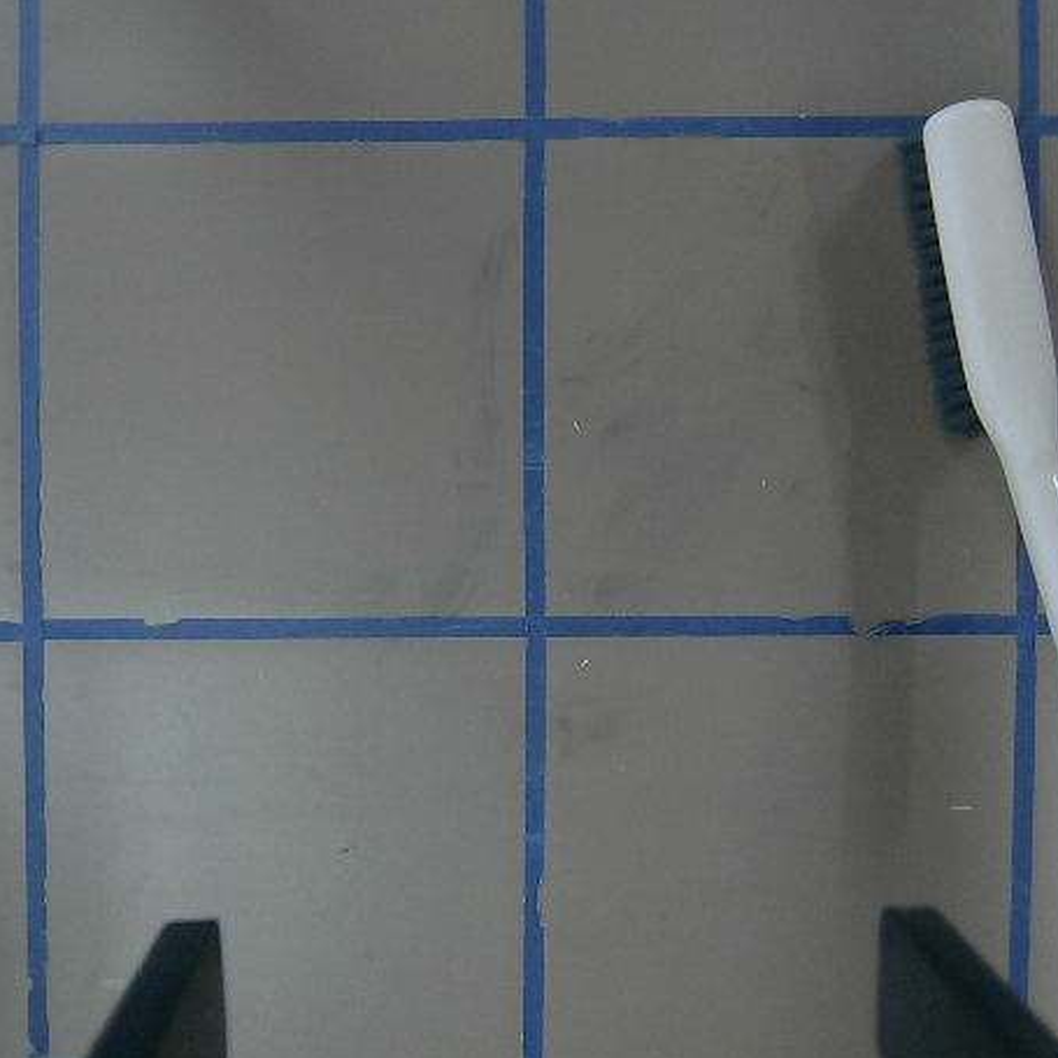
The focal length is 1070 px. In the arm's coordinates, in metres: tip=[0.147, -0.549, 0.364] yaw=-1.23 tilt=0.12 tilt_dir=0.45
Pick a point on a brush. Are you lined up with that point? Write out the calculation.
Brush: pixel (989, 349)
Spot straight below the gripper: (503, 687)
Gap right in the image ≈ 0.214 m
Gap up in the image ≈ 0.150 m
Image right, in the arm's axes = (cos(yaw), sin(yaw)) = (cos(-1.23), sin(-1.23)) = (0.334, -0.942)
Image up, in the arm's axes = (-sin(yaw), cos(yaw)) = (0.942, 0.334)
Move = gap right × image right + gap up × image up = 0.214 × (0.334, -0.942) + 0.150 × (0.942, 0.334) = (0.213, -0.151) m
Target = tip + move = (0.147, -0.549) + (0.213, -0.151) = (0.360, -0.700) m
Distance to move = √(0.213² + (-0.151)²) = 0.261 m
Lined up (within 0.02 m)? 0.261 ≥ 0.02, so no
